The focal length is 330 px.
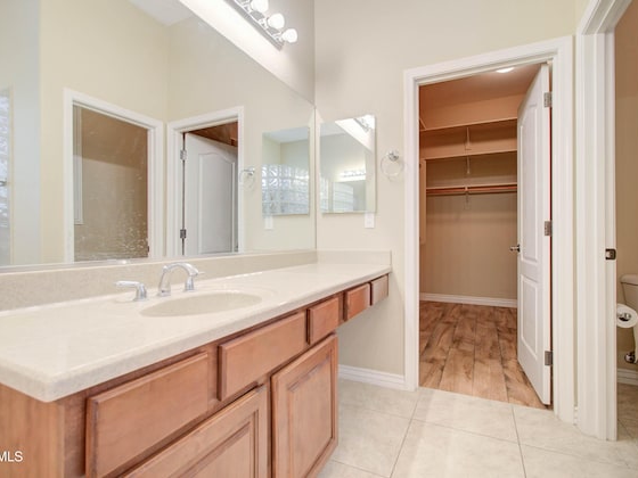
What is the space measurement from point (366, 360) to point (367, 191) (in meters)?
1.15

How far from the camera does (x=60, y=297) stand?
949mm

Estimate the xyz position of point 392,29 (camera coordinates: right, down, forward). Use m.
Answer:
(0.47, -1.36, 2.18)

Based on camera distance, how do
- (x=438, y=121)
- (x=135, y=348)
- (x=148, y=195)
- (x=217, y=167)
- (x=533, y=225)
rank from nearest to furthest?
(x=135, y=348) < (x=148, y=195) < (x=217, y=167) < (x=533, y=225) < (x=438, y=121)

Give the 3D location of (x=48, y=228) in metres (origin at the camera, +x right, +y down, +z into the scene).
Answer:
(-0.82, -0.03, 0.98)

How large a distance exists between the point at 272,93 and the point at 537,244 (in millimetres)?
1848

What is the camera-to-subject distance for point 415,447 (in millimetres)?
1582

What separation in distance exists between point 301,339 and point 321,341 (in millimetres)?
205

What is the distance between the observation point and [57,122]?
100 centimetres

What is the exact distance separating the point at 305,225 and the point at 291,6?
1.45 meters

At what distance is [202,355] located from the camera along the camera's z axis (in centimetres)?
71

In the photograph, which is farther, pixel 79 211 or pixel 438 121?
pixel 438 121

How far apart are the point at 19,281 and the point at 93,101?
2.05ft

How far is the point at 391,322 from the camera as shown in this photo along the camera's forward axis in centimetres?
221

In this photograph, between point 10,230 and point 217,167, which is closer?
point 10,230

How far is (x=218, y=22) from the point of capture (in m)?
1.62

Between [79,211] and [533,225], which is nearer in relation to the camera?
[79,211]

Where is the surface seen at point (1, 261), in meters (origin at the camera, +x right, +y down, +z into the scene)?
(-0.86, 0.06, 0.87)

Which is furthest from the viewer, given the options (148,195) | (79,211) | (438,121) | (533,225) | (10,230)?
(438,121)

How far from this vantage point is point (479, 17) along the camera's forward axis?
1.98 m

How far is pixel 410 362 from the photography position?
216 cm

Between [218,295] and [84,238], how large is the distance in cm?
48

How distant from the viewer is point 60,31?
1002 millimetres
